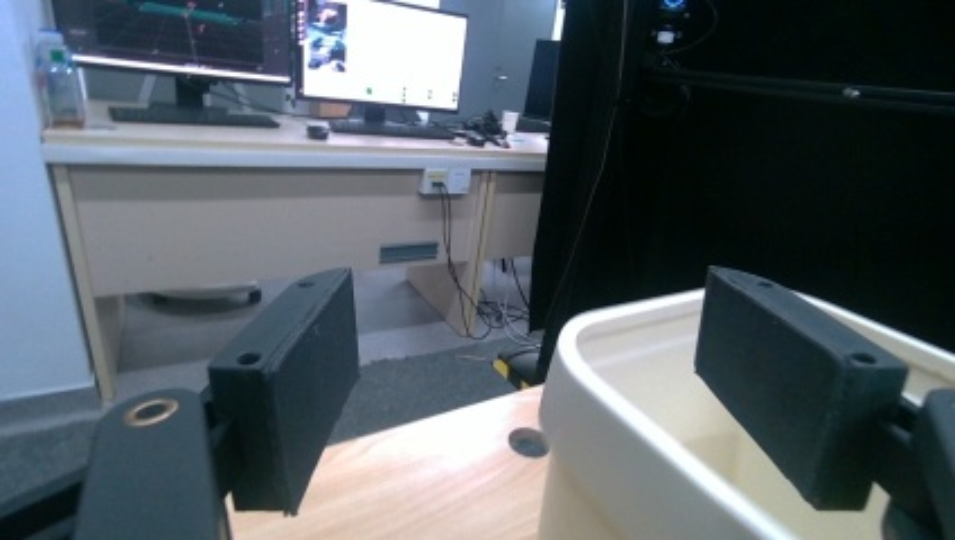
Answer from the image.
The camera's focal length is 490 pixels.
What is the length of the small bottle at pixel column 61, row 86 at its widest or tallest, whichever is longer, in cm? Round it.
16 cm.
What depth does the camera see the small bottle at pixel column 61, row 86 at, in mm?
1106 mm.
